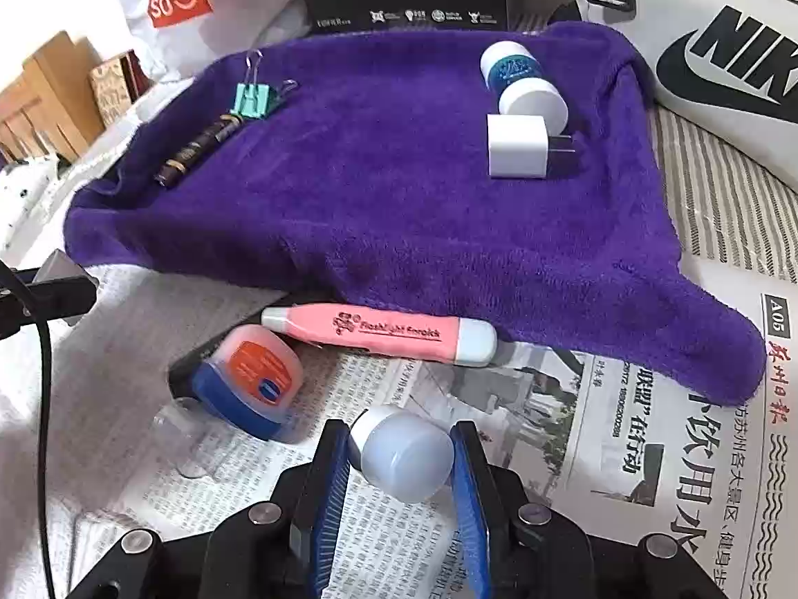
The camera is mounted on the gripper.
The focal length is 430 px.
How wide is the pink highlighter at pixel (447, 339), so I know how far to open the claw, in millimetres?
16mm
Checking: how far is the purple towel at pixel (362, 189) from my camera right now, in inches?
8.4in
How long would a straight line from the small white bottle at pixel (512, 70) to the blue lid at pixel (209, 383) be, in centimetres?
21.6cm
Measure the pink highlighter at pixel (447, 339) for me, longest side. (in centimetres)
8.9cm
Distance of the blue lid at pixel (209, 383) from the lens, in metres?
0.137m
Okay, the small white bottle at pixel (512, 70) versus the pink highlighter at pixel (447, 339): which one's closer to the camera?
the pink highlighter
